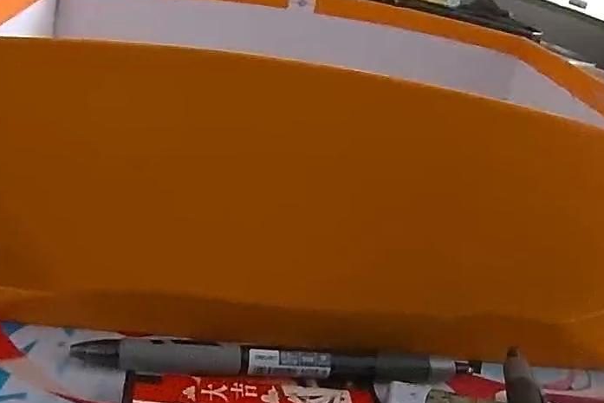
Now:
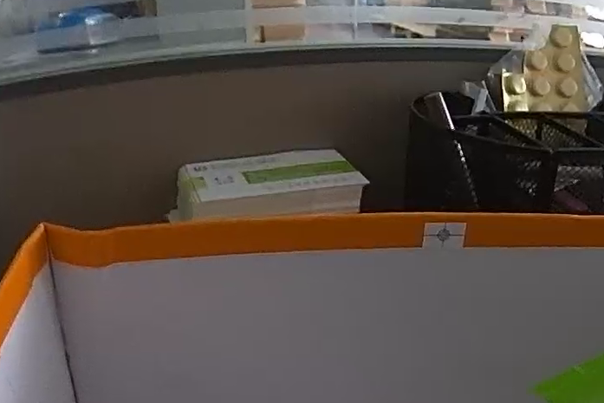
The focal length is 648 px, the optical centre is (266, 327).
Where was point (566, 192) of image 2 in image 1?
hidden
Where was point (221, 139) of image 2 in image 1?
out of view
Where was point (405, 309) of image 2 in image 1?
[275, 49]
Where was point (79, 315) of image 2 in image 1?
[69, 27]
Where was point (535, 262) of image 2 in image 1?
[363, 31]
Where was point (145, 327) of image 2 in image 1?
[109, 40]
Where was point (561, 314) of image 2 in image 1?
[381, 73]
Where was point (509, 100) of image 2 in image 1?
out of view
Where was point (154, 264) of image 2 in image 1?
out of view
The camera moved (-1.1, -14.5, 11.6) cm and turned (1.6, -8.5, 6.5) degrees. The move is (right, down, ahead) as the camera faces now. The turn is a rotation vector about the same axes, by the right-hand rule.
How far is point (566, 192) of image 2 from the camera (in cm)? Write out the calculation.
Match in image 1: hidden, so can't triangulate
Estimated depth ≈ 30.9 cm
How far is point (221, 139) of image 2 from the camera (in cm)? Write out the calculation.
Match in image 1: out of view, so can't triangulate
Estimated depth ≈ 35.1 cm
